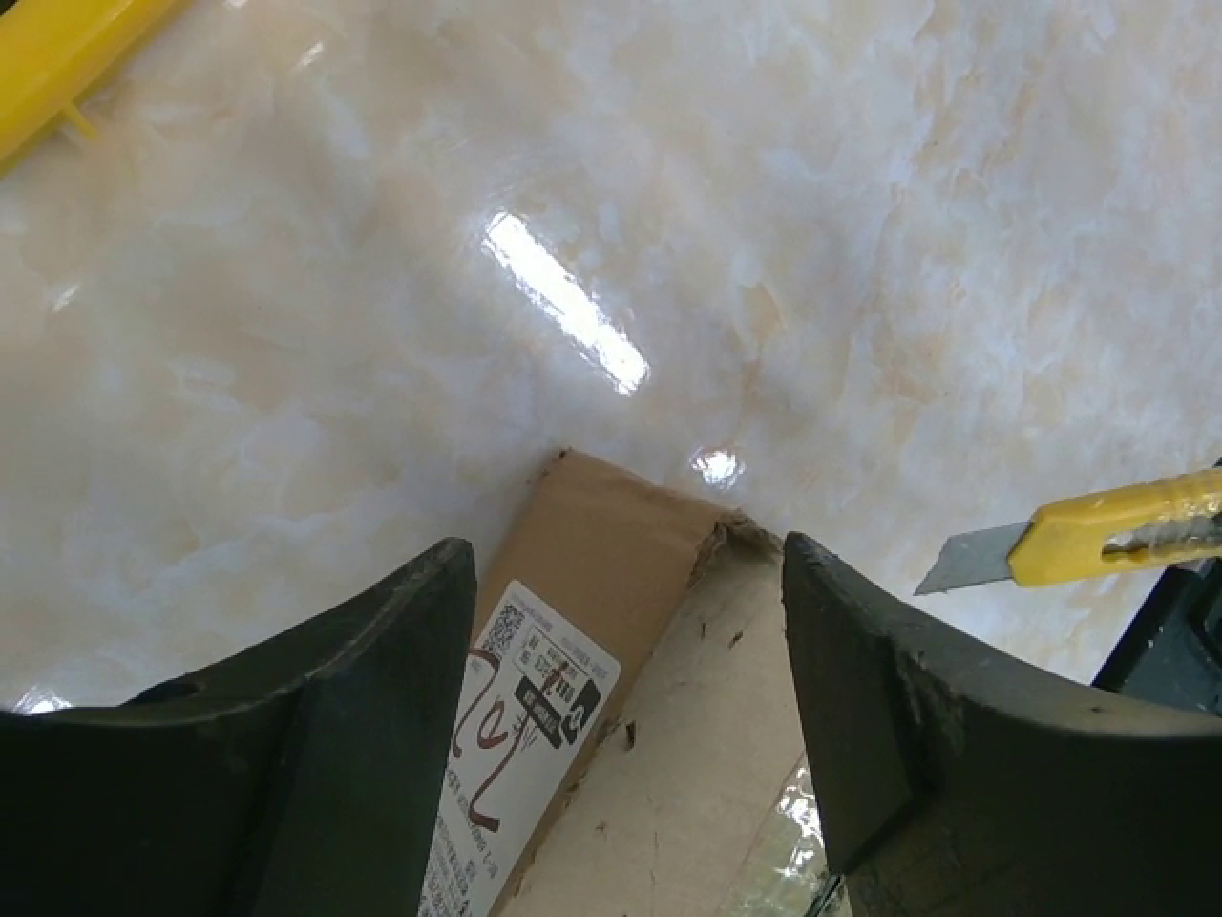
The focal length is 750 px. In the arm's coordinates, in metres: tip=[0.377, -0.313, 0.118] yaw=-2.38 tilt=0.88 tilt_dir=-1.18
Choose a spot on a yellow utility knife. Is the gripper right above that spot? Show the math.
Yellow utility knife: pixel (1159, 524)
Spot straight below the gripper: (504, 501)
Error right in the image ≈ 0.102 m
Error up in the image ≈ 0.005 m (measured parallel to the ground, though from here the point appears below the landing spot)
Image right, in the arm's axes = (cos(yaw), sin(yaw)) = (cos(-2.38), sin(-2.38)) = (-0.724, -0.690)
Image up, in the arm's axes = (-sin(yaw), cos(yaw)) = (0.690, -0.724)
Move = error right × image right + error up × image up = 0.102 × (-0.724, -0.690) + 0.005 × (0.690, -0.724) = (-0.070, -0.074) m
New position = tip + move = (0.377, -0.313) + (-0.070, -0.074) = (0.307, -0.387) m
Distance to move = √((-0.070)² + (-0.074)²) = 0.102 m
Lined up (within 0.02 m)? 0.102 ≥ 0.02, so no
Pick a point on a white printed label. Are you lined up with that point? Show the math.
White printed label: pixel (541, 679)
Spot straight below the gripper: (504, 501)
Error right in the image ≈ -0.009 m (measured parallel to the ground, though from here the point appears right of the landing spot)
Error up in the image ≈ -0.034 m
Image right, in the arm's axes = (cos(yaw), sin(yaw)) = (cos(-2.38), sin(-2.38)) = (-0.724, -0.690)
Image up, in the arm's axes = (-sin(yaw), cos(yaw)) = (0.690, -0.724)
Move = error right × image right + error up × image up = -0.009 × (-0.724, -0.690) + (-0.034) × (0.690, -0.724) = (-0.017, 0.031) m
New position = tip + move = (0.377, -0.313) + (-0.017, 0.031) = (0.360, -0.282) m
Distance to move = √((-0.017)² + 0.031²) = 0.035 m
Lined up (within 0.02 m)? 0.035 ≥ 0.02, so no
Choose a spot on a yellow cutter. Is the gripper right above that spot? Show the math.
Yellow cutter: pixel (62, 46)
Spot straight below the gripper: (504, 501)
Error right in the image ≈ -0.097 m
Error up in the image ≈ 0.094 m
Image right, in the arm's axes = (cos(yaw), sin(yaw)) = (cos(-2.38), sin(-2.38)) = (-0.724, -0.690)
Image up, in the arm's axes = (-sin(yaw), cos(yaw)) = (0.690, -0.724)
Move = error right × image right + error up × image up = -0.097 × (-0.724, -0.690) + 0.094 × (0.690, -0.724) = (0.135, -0.001) m
New position = tip + move = (0.377, -0.313) + (0.135, -0.001) = (0.512, -0.314) m
Distance to move = √(0.135² + (-0.001)²) = 0.135 m
Lined up (within 0.02 m)? 0.135 ≥ 0.02, so no
